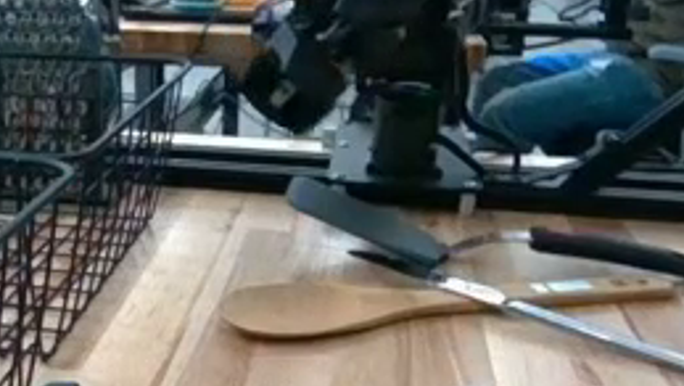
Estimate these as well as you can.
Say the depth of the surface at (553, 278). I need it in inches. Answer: That's 24.8 in.
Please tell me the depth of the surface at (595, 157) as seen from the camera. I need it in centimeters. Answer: I'd say 76.4 cm.
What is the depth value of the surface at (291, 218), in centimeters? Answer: Approximately 71.0 cm.
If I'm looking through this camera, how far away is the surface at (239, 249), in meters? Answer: About 0.637 m from the camera.
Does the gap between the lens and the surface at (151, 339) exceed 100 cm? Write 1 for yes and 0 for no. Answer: 0
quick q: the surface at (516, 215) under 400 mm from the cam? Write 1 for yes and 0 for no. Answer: 0
